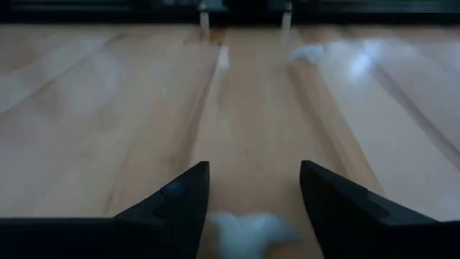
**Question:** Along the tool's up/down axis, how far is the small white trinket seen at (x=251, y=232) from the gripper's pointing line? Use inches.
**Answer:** 0.5 down

